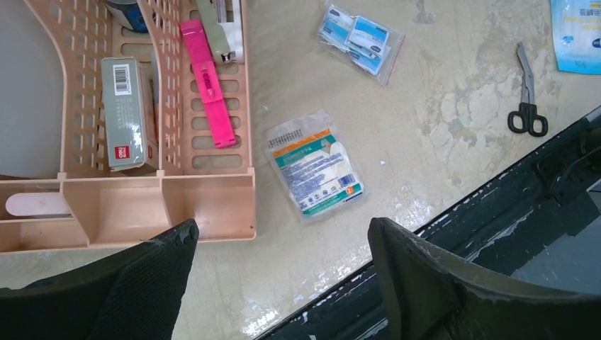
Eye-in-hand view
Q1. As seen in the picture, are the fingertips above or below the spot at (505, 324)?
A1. above

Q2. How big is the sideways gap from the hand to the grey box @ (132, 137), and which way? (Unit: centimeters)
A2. 16.2 centimeters left

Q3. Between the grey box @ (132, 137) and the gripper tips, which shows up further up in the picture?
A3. the grey box @ (132, 137)

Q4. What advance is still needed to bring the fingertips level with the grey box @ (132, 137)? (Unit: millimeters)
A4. 144 millimeters

